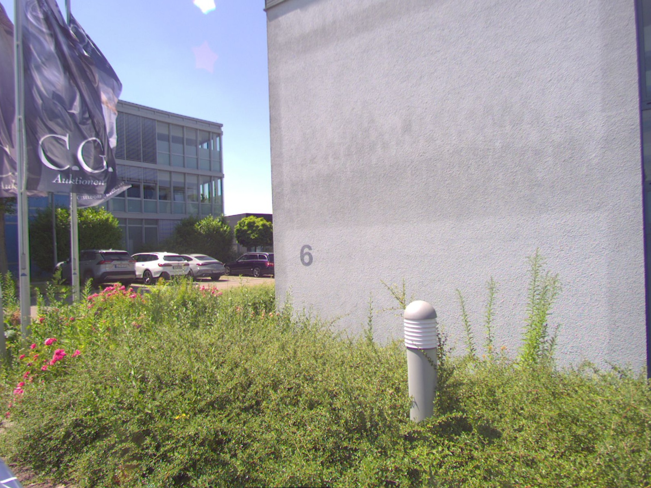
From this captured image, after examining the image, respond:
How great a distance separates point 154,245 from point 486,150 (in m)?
24.0

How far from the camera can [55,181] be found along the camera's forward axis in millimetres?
5389

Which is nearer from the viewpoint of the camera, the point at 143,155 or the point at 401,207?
the point at 401,207

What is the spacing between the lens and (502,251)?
5851 mm

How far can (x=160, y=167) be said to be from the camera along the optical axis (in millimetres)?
29420

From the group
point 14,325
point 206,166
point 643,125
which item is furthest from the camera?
point 206,166

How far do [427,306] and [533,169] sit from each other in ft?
7.80

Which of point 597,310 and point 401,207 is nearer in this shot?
point 597,310

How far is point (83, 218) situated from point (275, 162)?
59.3ft

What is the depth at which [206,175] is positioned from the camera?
107 feet

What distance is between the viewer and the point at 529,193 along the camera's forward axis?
5.65 m

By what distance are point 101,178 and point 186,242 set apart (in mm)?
22903

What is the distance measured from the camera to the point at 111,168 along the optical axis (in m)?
5.58

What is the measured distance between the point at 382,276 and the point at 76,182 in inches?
191

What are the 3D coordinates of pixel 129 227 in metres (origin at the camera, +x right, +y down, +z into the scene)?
(-13.80, -1.12, 27.70)

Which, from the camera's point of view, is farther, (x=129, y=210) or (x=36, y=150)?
(x=129, y=210)

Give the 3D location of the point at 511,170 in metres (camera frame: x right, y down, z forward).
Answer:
(2.53, -0.99, 5.77)

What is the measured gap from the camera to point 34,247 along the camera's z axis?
20.2 metres

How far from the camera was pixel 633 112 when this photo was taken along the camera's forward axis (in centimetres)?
506

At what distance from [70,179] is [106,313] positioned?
3.56m

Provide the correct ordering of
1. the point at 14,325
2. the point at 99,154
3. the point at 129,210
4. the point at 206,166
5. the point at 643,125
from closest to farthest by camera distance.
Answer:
the point at 643,125, the point at 99,154, the point at 14,325, the point at 129,210, the point at 206,166

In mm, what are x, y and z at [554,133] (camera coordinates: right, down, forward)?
(2952, -1394, 5485)

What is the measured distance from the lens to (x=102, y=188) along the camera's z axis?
5.47 metres
